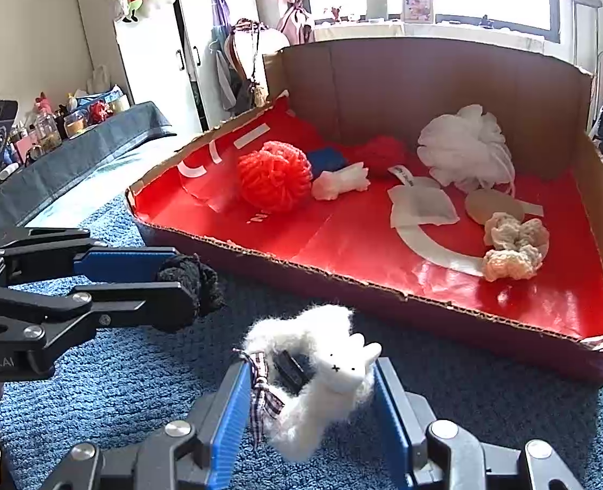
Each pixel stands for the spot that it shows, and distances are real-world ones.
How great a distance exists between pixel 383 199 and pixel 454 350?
0.522 feet

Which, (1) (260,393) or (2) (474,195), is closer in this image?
(1) (260,393)

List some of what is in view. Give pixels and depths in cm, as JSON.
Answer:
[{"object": "cluttered shelf", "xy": [82, 117], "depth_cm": 119.9}, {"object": "white wardrobe", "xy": [150, 32], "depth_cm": 132.9}, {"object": "white fluffy bunny scrunchie", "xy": [325, 377], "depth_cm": 10.3}]

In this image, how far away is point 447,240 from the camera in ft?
0.76

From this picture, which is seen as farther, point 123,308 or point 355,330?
point 355,330

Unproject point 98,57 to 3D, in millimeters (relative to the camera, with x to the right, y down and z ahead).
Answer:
(-1129, -1094, 1398)

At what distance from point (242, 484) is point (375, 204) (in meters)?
0.23

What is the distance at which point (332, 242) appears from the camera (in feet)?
0.81

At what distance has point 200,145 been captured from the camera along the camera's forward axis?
315 millimetres

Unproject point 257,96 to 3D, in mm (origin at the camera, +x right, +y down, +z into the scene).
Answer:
(-240, -815, 1684)

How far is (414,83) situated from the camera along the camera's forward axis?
0.32m

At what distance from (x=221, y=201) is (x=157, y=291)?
0.19m

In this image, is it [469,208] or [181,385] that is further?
[469,208]

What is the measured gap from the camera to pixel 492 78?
26.5 cm

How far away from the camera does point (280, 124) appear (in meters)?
0.40

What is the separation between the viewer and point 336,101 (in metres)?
0.38

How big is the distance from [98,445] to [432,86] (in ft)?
1.36

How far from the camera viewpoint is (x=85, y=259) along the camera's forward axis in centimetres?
14.7
